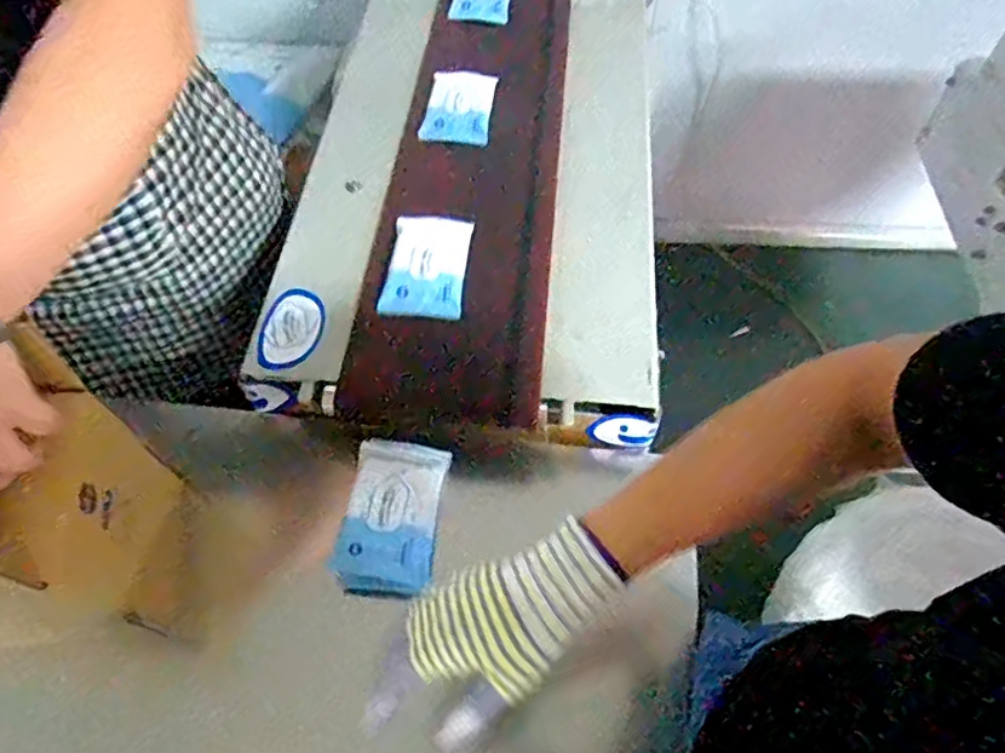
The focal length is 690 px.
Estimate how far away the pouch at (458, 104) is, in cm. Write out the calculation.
Edge pixels: (464, 71), (451, 143)
True span ≈ 9.8 cm
Span in the image = sqrt((464 - 451)^2 + (143 - 71)^2) = 73 px
Depth = focal length * true span / span in the image = 690 * 9.8 / 73 = 92.6 cm
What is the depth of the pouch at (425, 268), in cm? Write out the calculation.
Edge pixels: (432, 215), (417, 317)
True span ≈ 11.2 cm
Span in the image = sqrt((432 - 417)^2 + (317 - 215)^2) = 103 px
Depth = focal length * true span / span in the image = 690 * 11.2 / 103 = 75.0 cm
